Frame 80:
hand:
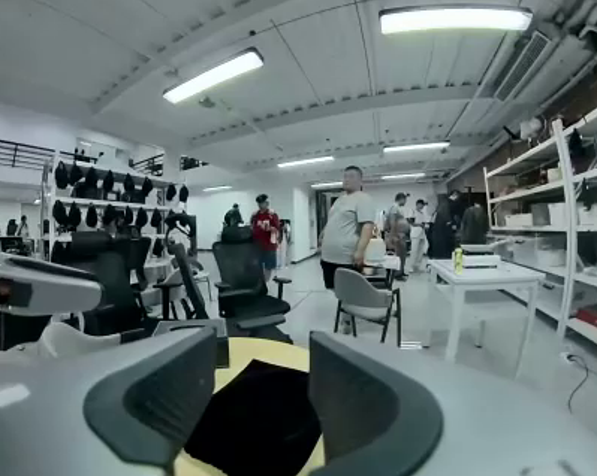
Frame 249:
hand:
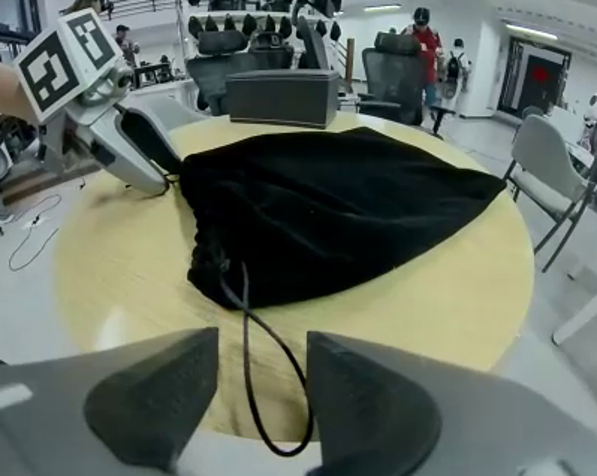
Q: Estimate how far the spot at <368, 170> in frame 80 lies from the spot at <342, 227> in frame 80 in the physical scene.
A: Roughly 3.25 m.
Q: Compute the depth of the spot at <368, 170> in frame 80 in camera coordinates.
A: The camera is 4.76 m from the spot at <368, 170> in frame 80.
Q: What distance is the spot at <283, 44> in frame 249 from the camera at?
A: It's roughly 1.80 m from the lens.
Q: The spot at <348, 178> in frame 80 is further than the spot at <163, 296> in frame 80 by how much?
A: 0.71 m, approximately.
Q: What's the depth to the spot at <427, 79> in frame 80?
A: 2.32 m, roughly.
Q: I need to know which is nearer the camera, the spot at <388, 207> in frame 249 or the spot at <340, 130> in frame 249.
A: The spot at <388, 207> in frame 249 is the nearer one.
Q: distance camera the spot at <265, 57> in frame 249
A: Close to 1.82 m.
